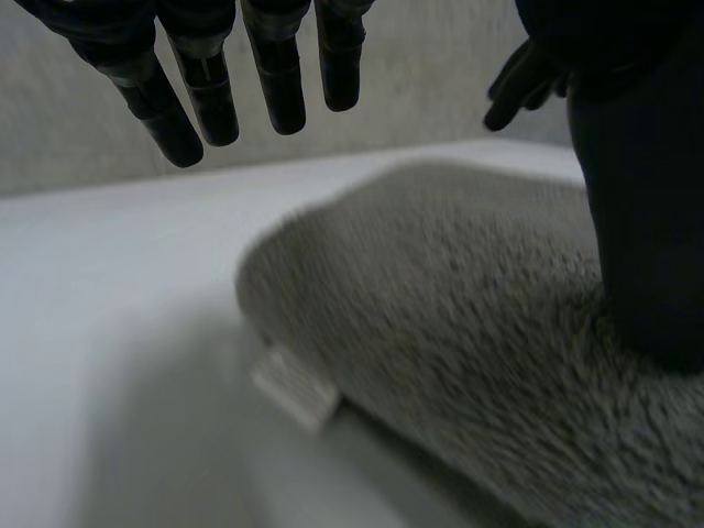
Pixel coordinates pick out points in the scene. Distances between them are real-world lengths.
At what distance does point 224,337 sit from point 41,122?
0.474 metres

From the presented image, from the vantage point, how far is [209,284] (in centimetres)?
30.0

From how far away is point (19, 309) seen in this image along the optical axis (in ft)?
0.888

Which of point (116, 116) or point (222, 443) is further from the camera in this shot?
point (116, 116)

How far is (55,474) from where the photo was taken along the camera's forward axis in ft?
0.532

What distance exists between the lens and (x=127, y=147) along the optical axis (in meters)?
0.583

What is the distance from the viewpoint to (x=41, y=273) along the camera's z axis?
0.320 metres

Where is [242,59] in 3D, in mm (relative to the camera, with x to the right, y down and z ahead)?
(-159, -300, 618)

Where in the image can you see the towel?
(441, 330)

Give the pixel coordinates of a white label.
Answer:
(295, 387)

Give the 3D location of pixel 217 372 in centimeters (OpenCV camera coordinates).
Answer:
(-6.8, 5.2, 21.6)

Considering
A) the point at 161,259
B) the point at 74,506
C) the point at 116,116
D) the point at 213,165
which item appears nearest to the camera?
the point at 74,506

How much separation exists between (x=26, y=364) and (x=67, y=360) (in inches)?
0.75

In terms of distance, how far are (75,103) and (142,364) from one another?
473 mm

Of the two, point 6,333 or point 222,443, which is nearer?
point 222,443

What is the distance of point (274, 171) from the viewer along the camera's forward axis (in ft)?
2.130

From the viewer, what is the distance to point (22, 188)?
54.0 centimetres

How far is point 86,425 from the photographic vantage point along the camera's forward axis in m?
0.183

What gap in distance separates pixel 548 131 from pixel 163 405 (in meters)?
0.943
